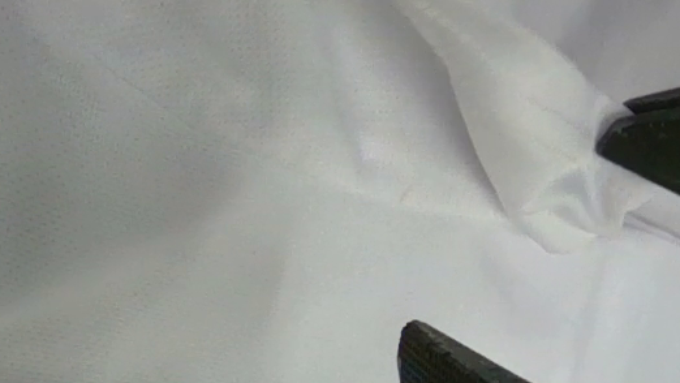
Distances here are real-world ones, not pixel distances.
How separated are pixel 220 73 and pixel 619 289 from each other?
0.189 metres

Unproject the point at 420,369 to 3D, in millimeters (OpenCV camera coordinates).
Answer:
(12, 28, 139)

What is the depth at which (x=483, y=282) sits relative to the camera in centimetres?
25.5

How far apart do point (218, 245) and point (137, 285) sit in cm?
2.1

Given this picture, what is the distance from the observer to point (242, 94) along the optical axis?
0.581 feet

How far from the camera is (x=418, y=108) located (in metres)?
0.213

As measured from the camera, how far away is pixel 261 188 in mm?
188

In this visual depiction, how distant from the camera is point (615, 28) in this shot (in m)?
0.267

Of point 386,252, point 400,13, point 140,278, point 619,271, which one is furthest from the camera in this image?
point 619,271

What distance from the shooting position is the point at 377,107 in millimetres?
203

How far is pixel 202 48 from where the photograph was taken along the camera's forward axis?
0.549ft

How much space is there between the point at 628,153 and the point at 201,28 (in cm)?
11.5

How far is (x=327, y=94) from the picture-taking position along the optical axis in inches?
7.57

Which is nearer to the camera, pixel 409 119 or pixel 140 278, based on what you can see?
pixel 140 278

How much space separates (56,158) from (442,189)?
0.110 meters

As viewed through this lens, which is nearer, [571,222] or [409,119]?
[409,119]

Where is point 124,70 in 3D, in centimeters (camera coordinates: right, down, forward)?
(-4.1, -2.3, 15.6)

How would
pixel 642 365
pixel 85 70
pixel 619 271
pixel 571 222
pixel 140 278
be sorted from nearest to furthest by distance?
pixel 85 70
pixel 140 278
pixel 571 222
pixel 619 271
pixel 642 365

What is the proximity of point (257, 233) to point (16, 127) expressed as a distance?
0.065 m

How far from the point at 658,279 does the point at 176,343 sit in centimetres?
20.5

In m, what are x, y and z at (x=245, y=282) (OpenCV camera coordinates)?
(-0.022, 0.021, 0.192)

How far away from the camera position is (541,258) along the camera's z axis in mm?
270

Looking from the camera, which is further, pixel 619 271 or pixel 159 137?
pixel 619 271
